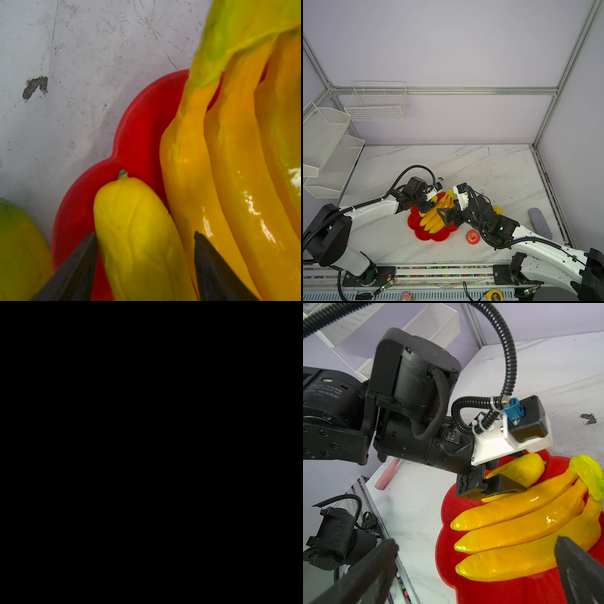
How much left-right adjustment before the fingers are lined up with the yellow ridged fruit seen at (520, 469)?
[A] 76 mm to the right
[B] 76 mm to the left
[A] 76 mm to the right
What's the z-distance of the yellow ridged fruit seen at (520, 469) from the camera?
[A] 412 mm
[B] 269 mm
[B] 269 mm
